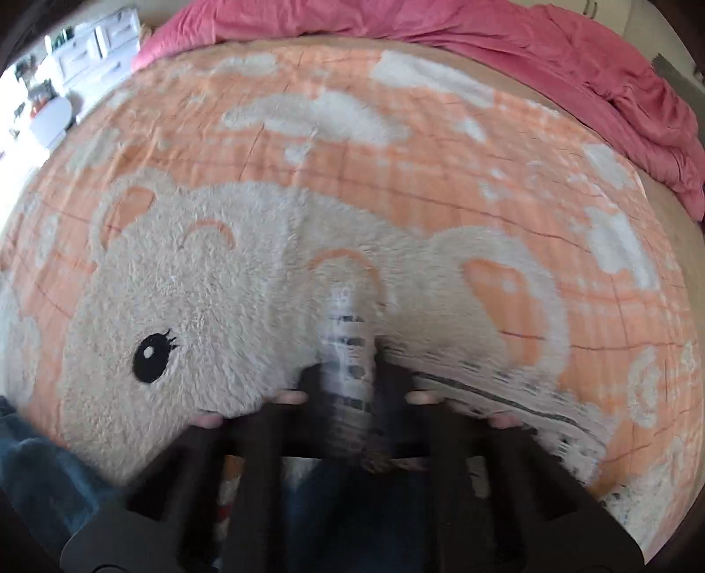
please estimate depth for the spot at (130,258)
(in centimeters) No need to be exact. From the viewpoint of this photo, the spot at (130,258) is 14 centimeters away.
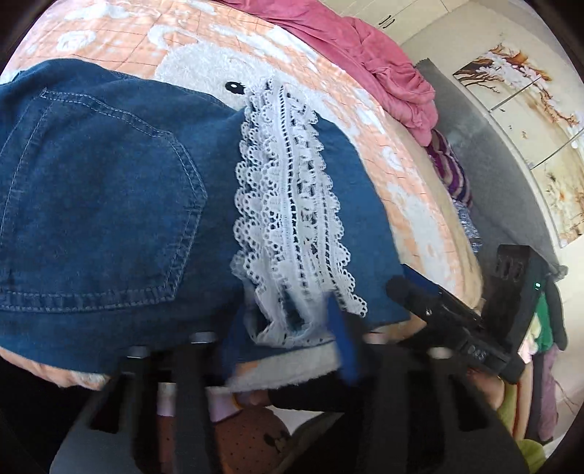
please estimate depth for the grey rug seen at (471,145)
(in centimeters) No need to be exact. From the viewpoint of this photo, the grey rug seen at (471,145) is 109 centimeters away.
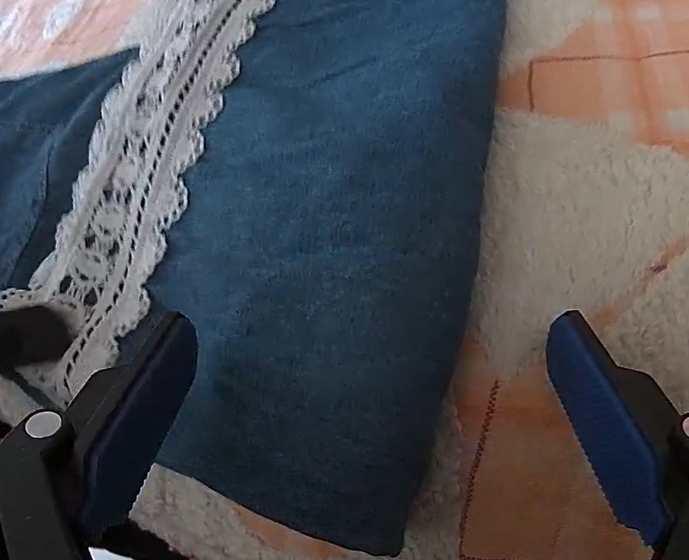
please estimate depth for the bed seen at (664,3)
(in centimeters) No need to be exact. From the viewpoint of this photo, the bed seen at (664,3) is 15 centimeters away.
